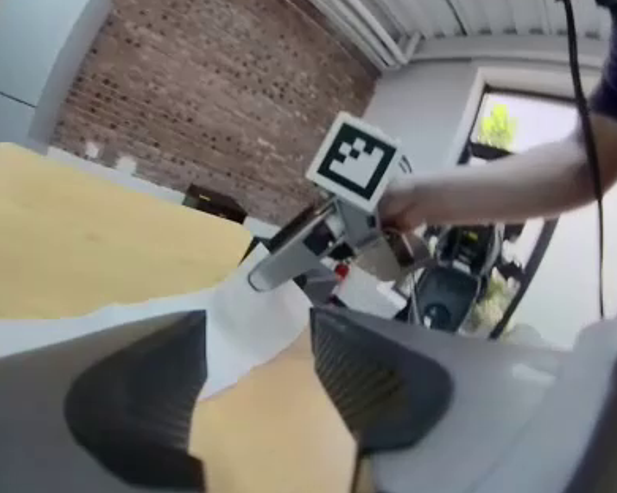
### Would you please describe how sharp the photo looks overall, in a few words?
Rather soft and blurry

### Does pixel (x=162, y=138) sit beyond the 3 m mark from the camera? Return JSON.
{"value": false}

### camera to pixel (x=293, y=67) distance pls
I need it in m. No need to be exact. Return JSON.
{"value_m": 1.8}

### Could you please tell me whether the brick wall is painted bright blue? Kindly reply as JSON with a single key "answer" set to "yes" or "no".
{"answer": "no"}

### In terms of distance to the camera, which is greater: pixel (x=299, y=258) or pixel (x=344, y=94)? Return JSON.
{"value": "pixel (x=344, y=94)"}

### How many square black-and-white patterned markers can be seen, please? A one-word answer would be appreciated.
One

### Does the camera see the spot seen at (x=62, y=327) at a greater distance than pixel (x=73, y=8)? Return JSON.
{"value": false}

